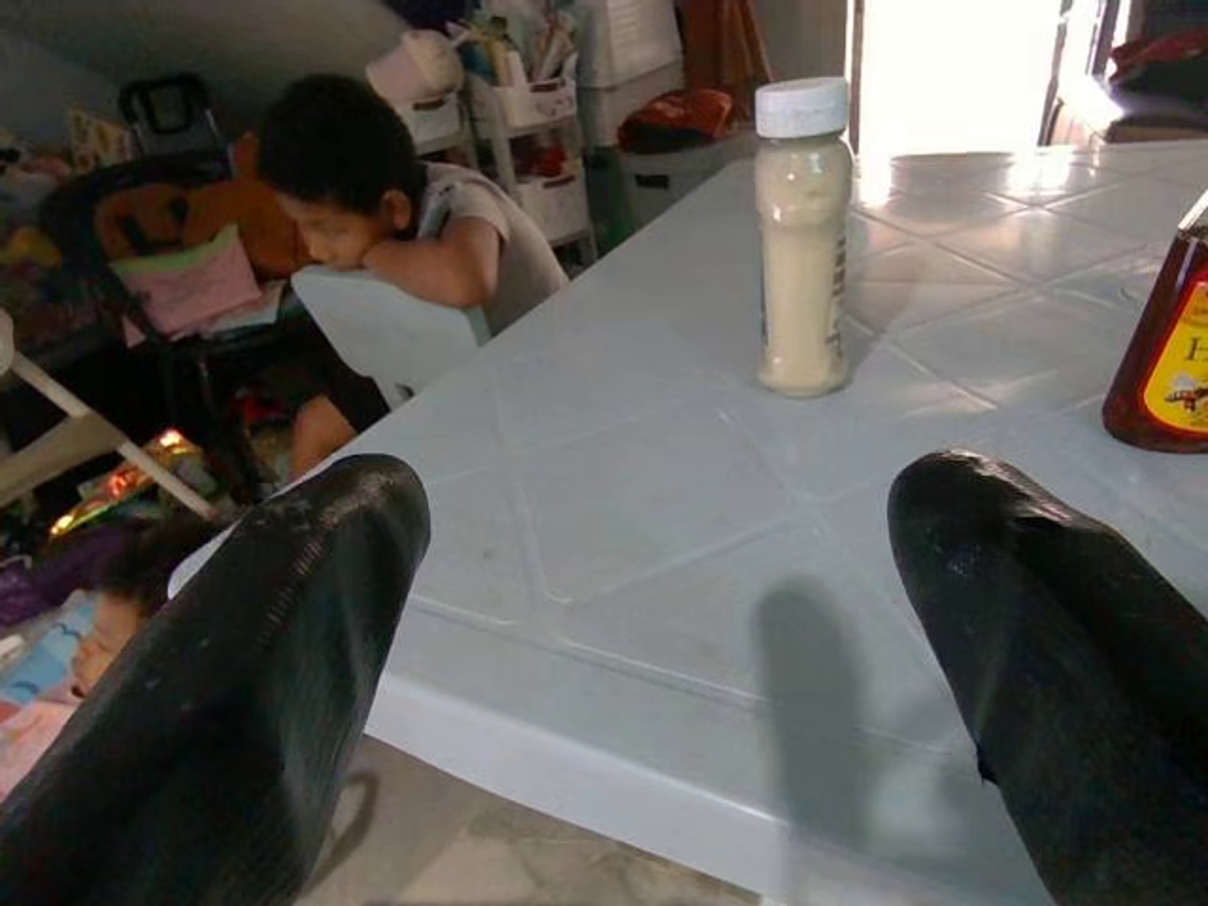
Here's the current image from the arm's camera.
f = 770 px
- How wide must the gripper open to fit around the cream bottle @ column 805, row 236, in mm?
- 35 millimeters
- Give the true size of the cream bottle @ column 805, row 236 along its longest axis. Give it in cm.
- 13.5 centimeters
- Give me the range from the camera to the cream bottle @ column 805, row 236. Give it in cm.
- 32.3 centimeters
